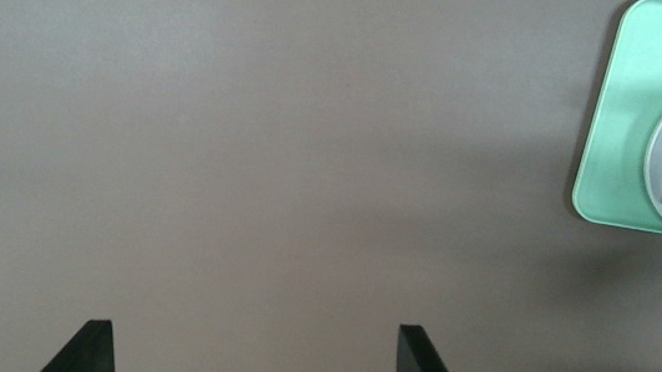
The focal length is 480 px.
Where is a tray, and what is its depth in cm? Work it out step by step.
Position in the image: (631, 115)
Endpoints: (626, 11), (626, 227)
Apparent span = 227 − 11 = 216 px
True span ≈ 25.5 cm
Distance = focal length × true span ÷ apparent span = 480 × 25.5 ÷ 216 = 56.7 cm
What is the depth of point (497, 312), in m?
0.610
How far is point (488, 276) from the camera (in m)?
0.603
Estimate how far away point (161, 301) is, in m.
0.611
